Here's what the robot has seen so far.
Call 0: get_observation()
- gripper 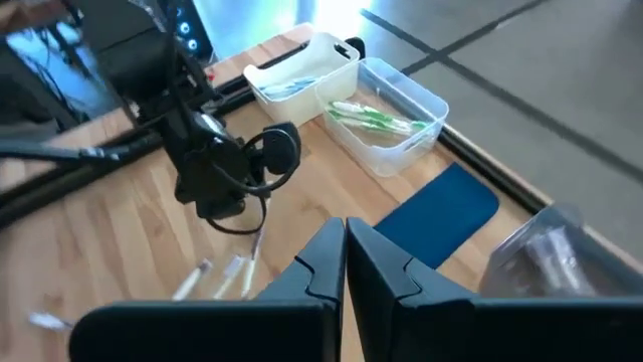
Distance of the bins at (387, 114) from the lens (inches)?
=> Looks like 21.7 inches.
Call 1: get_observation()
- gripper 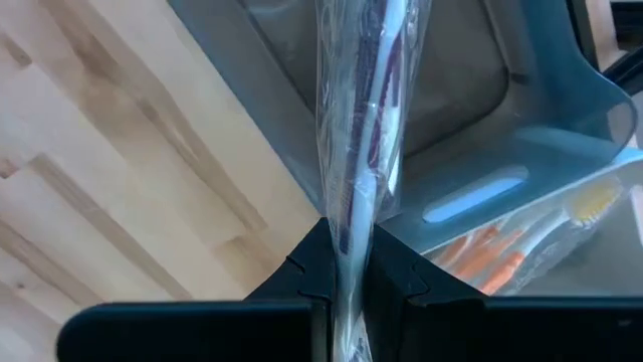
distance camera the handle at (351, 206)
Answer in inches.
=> Its depth is about 3.2 inches.
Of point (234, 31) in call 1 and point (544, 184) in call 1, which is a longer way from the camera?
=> Point (234, 31) in call 1.
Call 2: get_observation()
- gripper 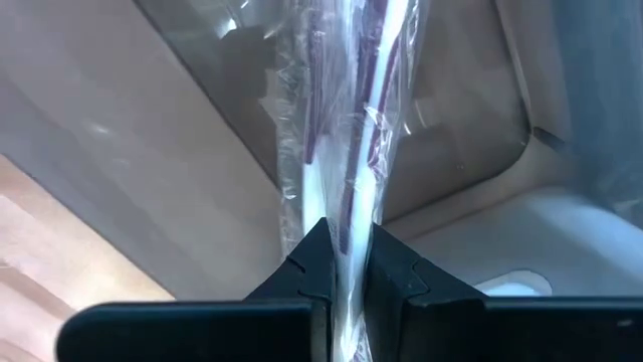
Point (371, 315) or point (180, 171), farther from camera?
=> I'd go with point (180, 171).
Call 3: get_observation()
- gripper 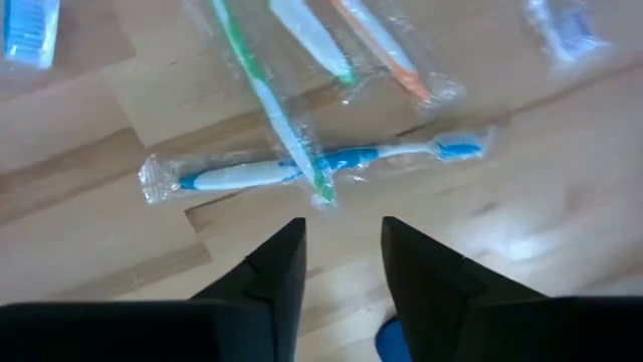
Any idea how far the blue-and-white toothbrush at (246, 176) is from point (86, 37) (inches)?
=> My estimate is 4.0 inches.
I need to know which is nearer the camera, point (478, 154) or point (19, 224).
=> Should be point (19, 224).
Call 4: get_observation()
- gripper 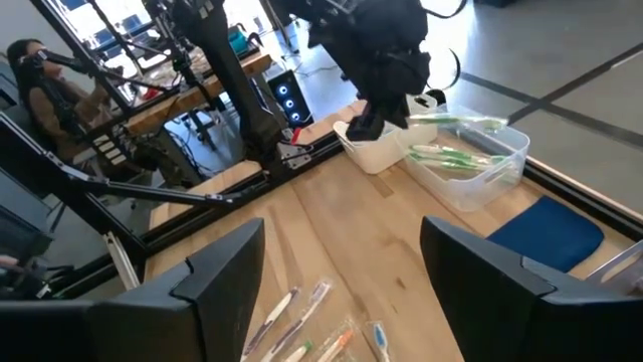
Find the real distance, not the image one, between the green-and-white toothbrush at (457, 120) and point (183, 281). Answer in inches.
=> 26.1 inches or so.
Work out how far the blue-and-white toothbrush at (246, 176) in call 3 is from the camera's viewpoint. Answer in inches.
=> Around 7.5 inches.
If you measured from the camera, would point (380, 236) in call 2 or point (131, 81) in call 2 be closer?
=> The nearer one is point (380, 236) in call 2.
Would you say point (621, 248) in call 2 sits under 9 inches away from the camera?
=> Yes.
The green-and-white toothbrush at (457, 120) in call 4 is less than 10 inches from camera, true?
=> No.
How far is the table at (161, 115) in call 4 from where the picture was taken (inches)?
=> The depth is 61.6 inches.
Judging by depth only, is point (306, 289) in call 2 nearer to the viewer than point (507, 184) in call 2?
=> Yes.
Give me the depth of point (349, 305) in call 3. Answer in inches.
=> 10.3 inches or so.
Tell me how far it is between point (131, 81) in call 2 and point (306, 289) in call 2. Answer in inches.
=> Approximately 5.1 inches.
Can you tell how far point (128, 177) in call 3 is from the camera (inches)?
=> Depth: 7.2 inches.
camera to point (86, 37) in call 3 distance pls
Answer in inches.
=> 5.9 inches or so.
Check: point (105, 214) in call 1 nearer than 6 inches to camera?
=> No.
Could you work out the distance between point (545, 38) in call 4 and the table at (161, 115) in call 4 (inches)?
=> Straight line: 104.3 inches.
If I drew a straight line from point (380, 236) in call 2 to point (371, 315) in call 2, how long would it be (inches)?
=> Around 0.8 inches, point to point.
